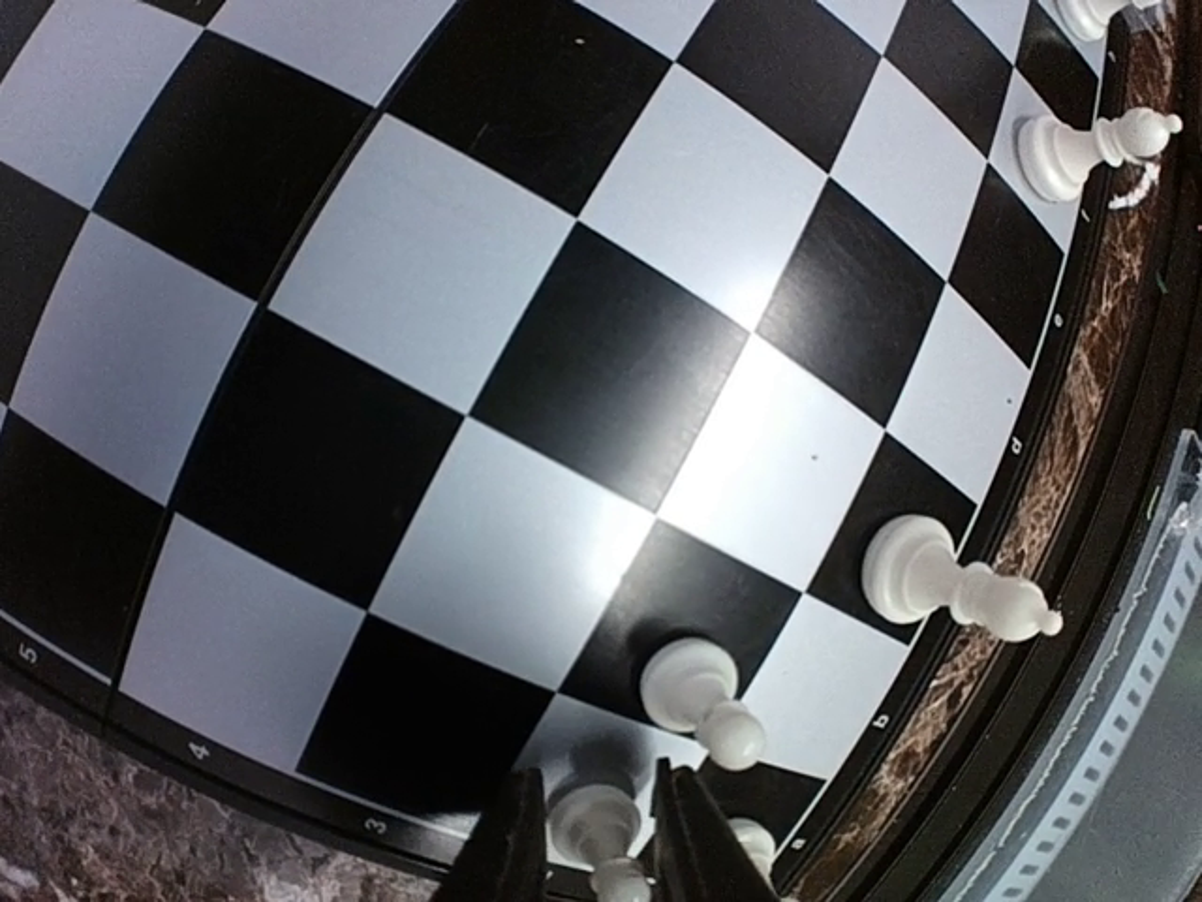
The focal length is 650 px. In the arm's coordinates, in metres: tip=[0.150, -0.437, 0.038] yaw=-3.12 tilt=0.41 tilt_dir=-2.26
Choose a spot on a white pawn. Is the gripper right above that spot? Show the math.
White pawn: at (601, 824)
Where the gripper would land: (589, 774)
Error right in the image ≈ 0.000 m
Error up in the image ≈ -0.007 m
Image right, in the arm's axes = (cos(yaw), sin(yaw)) = (cos(-3.12), sin(-3.12)) = (-1.000, -0.022)
Image up, in the arm's axes = (-sin(yaw), cos(yaw)) = (0.022, -1.000)
Move = error right * image right + error up * image up = 0.000 * (-1.000, -0.022) + (-0.007) * (0.022, -1.000) = (0.000, 0.007) m
Target = tip + move = (0.150, -0.437) + (0.000, 0.007) = (0.150, -0.430) m
Distance to move = sqrt(0.000^2 + 0.007^2) = 0.007 m
Lined up (within 0.02 m)? 0.007 < 0.02, so yes
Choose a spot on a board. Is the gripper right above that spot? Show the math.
Board: at (470, 320)
Where the gripper would land: (589, 774)
Error right in the image ≈ -0.015 m
Error up in the image ≈ 0.072 m
Image right, in the arm's axes = (cos(yaw), sin(yaw)) = (cos(-3.12), sin(-3.12)) = (-1.000, -0.022)
Image up, in the arm's axes = (-sin(yaw), cos(yaw)) = (0.022, -1.000)
Move = error right * image right + error up * image up = -0.015 * (-1.000, -0.022) + 0.072 * (0.022, -1.000) = (0.017, -0.072) m
Target = tip + move = (0.150, -0.437) + (0.017, -0.072) = (0.167, -0.509) m
Distance to move = sqrt(0.017^2 + (-0.072)^2) = 0.074 m
Lined up (within 0.02 m)? 0.074 >= 0.02, so no
